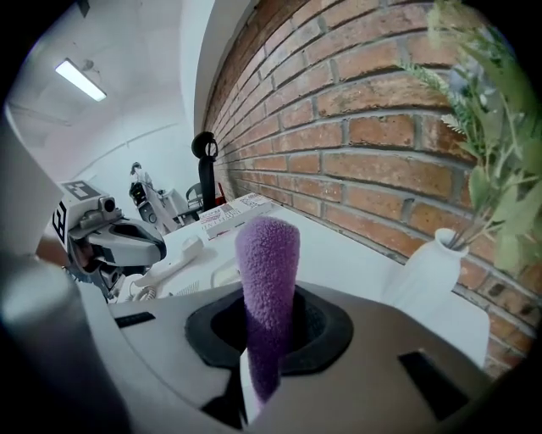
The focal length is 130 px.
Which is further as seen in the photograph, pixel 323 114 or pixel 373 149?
pixel 323 114

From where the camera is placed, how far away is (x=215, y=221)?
38.6 cm

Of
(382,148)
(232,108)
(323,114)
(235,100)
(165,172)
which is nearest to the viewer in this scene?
(382,148)

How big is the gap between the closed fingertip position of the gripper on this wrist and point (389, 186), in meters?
0.226

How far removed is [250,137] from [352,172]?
0.439m

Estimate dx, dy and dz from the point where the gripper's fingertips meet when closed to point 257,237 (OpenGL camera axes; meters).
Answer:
(-0.002, 0.040, 0.034)

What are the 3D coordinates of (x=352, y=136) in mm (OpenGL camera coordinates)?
(139, 138, -179)

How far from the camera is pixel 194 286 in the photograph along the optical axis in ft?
0.723

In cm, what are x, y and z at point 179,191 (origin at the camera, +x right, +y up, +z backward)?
(-218.5, 56.4, -260.9)

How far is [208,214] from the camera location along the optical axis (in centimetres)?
45.9

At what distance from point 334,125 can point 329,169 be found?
0.090m

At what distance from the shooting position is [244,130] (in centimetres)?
49.9

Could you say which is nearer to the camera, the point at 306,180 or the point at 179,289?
the point at 179,289

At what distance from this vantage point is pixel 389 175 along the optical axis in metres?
0.155

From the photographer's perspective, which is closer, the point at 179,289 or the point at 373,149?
the point at 373,149

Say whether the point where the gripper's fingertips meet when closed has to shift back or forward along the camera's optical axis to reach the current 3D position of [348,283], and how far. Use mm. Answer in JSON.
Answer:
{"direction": "forward", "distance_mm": 69}

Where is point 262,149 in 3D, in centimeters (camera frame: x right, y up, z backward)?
(-3.5, 24.3, -43.8)

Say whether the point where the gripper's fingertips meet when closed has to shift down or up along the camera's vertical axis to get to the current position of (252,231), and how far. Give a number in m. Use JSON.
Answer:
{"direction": "up", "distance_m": 0.043}

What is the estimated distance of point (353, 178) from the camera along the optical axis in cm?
21.2

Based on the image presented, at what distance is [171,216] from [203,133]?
9.079 feet

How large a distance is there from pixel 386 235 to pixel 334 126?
0.739ft

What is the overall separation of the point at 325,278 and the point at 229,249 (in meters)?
0.230

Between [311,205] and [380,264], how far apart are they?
0.218m

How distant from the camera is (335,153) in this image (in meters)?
0.222

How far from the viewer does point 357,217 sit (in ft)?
0.770

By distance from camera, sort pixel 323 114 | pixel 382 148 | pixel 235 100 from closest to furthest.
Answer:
1. pixel 382 148
2. pixel 323 114
3. pixel 235 100

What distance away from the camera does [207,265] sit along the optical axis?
10.62 inches
